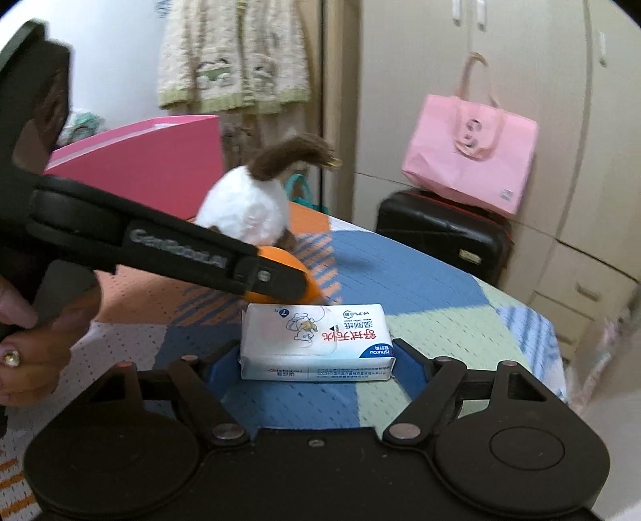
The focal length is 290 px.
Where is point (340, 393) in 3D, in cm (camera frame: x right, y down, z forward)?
(1.3, 5.8, 14.3)

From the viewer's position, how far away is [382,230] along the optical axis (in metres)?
0.770

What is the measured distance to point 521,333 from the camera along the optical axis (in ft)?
0.592

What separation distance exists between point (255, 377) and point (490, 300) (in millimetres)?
188

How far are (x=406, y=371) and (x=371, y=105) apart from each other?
92.3 cm

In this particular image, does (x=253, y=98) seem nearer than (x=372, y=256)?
No

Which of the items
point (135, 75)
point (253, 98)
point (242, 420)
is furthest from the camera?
point (135, 75)

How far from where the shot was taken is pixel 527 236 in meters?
0.698

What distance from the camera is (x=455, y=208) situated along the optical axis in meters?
0.685

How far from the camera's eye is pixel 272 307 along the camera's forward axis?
0.149 m

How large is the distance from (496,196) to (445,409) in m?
0.681

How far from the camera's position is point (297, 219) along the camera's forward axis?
0.311 metres

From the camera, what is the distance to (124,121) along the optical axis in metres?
1.106

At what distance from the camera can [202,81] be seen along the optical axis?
76.5cm

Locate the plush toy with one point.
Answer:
(244,209)

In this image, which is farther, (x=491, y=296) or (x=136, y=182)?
(x=136, y=182)

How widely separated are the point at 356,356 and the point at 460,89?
2.717ft

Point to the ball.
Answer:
(277, 253)

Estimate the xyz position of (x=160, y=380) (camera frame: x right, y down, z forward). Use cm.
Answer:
(-4.8, 3.2, 8.1)
